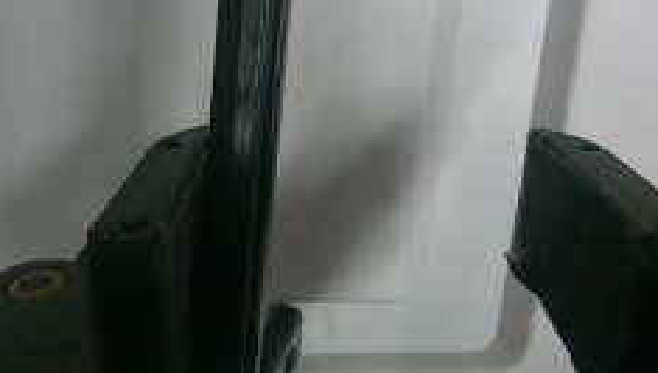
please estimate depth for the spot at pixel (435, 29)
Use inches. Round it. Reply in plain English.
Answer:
From the viewpoint of this photo, the spot at pixel (435, 29) is 5 inches away.
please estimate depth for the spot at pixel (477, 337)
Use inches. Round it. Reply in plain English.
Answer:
From the viewpoint of this photo, the spot at pixel (477, 337) is 6 inches away.
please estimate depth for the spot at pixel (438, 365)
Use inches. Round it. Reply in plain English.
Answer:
From the viewpoint of this photo, the spot at pixel (438, 365) is 6 inches away.
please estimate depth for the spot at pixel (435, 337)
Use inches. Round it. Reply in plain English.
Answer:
From the viewpoint of this photo, the spot at pixel (435, 337) is 6 inches away.
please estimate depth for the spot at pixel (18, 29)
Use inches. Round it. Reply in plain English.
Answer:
From the viewpoint of this photo, the spot at pixel (18, 29) is 4 inches away.
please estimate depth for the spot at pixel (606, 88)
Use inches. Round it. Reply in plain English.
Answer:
From the viewpoint of this photo, the spot at pixel (606, 88) is 5 inches away.
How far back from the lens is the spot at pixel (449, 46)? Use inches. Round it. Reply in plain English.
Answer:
The photo places the spot at pixel (449, 46) at a depth of 5 inches.
